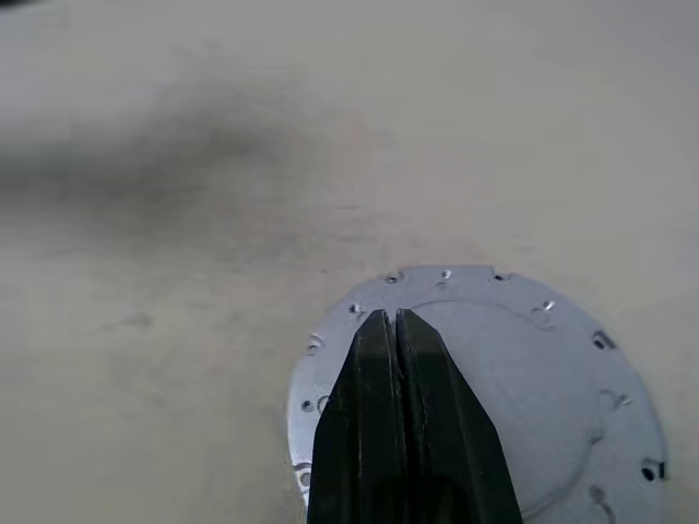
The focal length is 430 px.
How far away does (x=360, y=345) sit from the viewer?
0.268 ft

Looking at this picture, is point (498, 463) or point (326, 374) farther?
point (326, 374)

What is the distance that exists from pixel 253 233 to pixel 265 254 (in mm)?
15

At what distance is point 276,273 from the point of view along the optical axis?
177 millimetres

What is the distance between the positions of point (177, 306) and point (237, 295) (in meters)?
0.023

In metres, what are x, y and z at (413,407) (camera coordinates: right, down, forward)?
(0.011, 0.024, 0.069)

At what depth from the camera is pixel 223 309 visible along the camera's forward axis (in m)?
0.165

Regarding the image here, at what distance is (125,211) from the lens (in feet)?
0.657

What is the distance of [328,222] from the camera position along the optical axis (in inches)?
7.71

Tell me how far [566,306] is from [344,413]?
0.073 m

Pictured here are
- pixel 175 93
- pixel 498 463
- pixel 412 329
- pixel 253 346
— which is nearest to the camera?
pixel 498 463

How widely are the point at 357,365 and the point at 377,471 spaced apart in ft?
0.063

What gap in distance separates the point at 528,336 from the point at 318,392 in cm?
5.4

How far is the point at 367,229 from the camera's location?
19.3 centimetres

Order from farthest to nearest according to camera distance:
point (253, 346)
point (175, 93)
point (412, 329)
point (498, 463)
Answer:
1. point (175, 93)
2. point (253, 346)
3. point (412, 329)
4. point (498, 463)

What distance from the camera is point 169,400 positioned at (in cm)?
14.0

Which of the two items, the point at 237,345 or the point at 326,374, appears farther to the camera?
the point at 237,345

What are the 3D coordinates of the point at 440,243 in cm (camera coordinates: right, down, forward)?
(4.0, -0.7, 18.7)

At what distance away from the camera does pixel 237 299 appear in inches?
6.61

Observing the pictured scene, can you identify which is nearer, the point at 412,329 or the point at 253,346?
the point at 412,329

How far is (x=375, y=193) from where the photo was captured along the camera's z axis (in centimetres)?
20.8

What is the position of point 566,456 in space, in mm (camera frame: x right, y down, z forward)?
(46, 41, 89)
